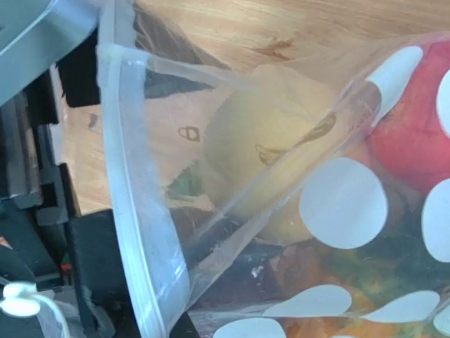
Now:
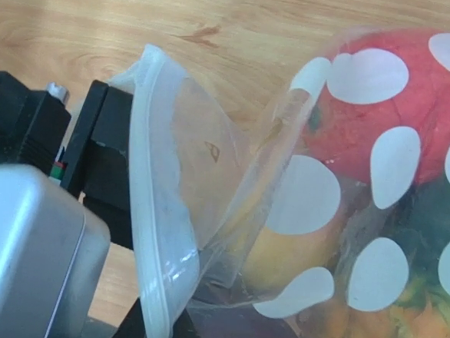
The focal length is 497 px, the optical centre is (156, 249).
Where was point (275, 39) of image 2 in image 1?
[347, 54]
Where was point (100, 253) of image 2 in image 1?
moved
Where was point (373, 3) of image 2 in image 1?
[447, 21]
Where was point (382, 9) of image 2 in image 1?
out of view
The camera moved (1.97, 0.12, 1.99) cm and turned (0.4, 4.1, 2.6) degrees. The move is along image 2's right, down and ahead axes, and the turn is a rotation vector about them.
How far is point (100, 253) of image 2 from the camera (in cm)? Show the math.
Same point in image 1: it moved, so can't triangulate
Depth by eye ≈ 9.5 cm
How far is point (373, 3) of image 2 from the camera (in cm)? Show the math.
Same point in image 1: (447, 21)
Lens distortion: small
Corrected for the turn = (447, 21) rotated by (-0.4, -4.1, -2.6) degrees = (390, 22)
Parallax in y = 22 - 3 = 19 px
Pixels from centre = 22 - 249 = -227 px
Depth = (focal length · move down - pixels from centre · move ahead) / parallax = (497 · 0.12 - (-227) · 1.99) / 19 = (59.64 - (-451.73)) / 19 = 511.37 / 19 = 26.9 cm
